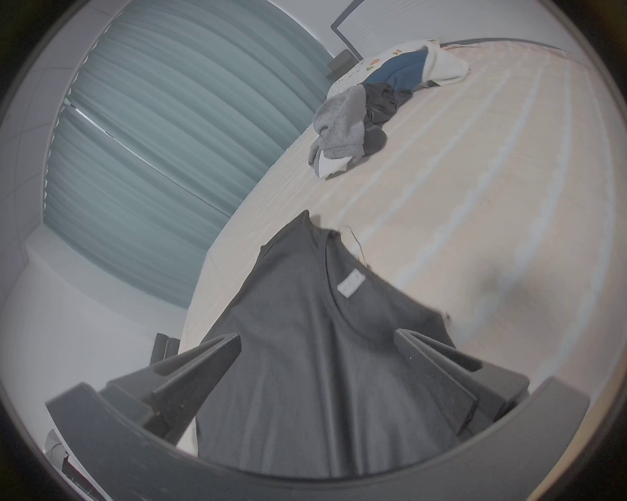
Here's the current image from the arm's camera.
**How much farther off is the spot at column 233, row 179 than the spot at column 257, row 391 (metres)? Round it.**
1.11 m behind.

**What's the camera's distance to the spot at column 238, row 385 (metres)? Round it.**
It's about 0.24 m away.

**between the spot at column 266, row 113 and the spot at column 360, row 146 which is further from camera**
It would be the spot at column 266, row 113.

